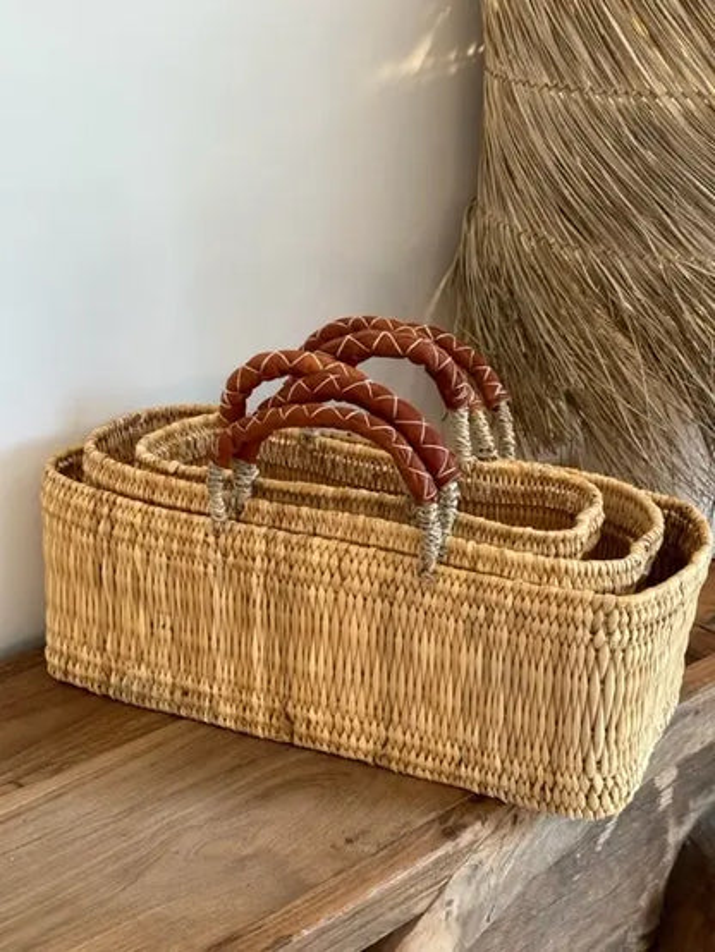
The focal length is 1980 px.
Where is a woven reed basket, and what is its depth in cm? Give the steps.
Location: (368, 612)
Edge pixels: (48, 535), (678, 689)
Size in the image = sqrt((678 - 48)**2 + (689 - 535)**2) = 649 px
True size ~ 39.6 cm
Distance = focal length * true size / size in the image = 1980 * 39.6 / 649 = 120.8 cm
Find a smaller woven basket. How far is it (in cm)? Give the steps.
Location: (363, 500)
Edge pixels: (90, 444), (652, 557)
Size in the image = sqrt((652 - 90)**2 + (557 - 444)**2) = 573 px
True size ~ 36.5 cm
Distance = focal length * true size / size in the image = 1980 * 36.5 / 573 = 126.1 cm
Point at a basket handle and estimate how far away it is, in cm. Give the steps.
Location: (330, 420)
Edge pixels: (224, 430), (437, 488)
Size in the image = sqrt((437 - 224)**2 + (488 - 430)**2) = 221 px
True size ~ 13.1 cm
Distance = focal length * true size / size in the image = 1980 * 13.1 / 221 = 117.4 cm
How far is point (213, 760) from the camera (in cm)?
123.0
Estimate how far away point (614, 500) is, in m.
1.285
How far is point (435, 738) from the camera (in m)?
1.203
